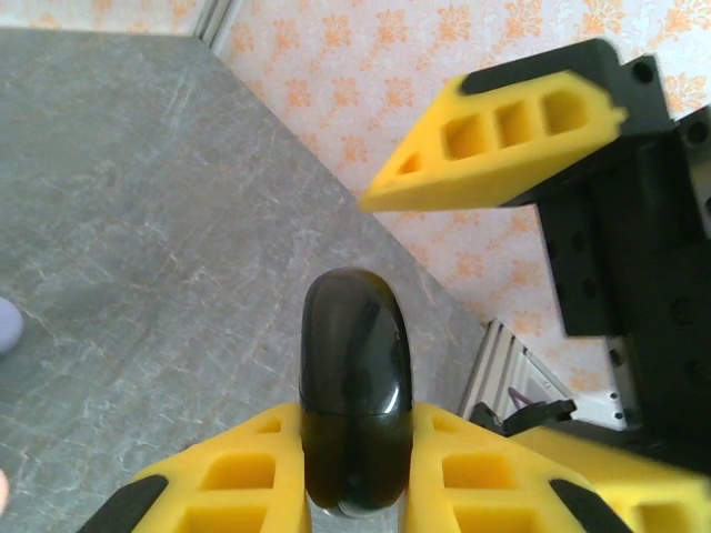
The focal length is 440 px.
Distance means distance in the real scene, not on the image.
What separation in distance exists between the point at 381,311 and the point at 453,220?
685mm

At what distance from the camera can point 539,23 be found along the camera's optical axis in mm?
576

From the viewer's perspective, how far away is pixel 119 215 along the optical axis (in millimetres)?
437

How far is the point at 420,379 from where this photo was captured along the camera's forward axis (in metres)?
0.560

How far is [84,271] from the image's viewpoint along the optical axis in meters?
0.382

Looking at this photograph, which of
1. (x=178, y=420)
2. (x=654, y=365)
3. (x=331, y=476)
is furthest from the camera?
(x=178, y=420)

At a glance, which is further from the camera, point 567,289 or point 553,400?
point 553,400

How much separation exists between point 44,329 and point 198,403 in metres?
0.132

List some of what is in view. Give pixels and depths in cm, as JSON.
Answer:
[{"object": "black charging case", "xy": [356, 368], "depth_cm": 7.0}]

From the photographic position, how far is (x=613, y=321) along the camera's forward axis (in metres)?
0.137

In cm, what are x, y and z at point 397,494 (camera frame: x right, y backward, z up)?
(0.8, -7.3, -3.8)

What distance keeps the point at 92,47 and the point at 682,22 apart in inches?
29.00

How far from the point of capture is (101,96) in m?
0.524

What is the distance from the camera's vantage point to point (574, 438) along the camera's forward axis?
0.130m

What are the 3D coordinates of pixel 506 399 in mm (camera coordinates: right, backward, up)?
(231, -644, -195)

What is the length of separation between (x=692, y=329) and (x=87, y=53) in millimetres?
678

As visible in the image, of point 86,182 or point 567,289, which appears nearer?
point 567,289

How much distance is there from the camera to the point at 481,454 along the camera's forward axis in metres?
0.068
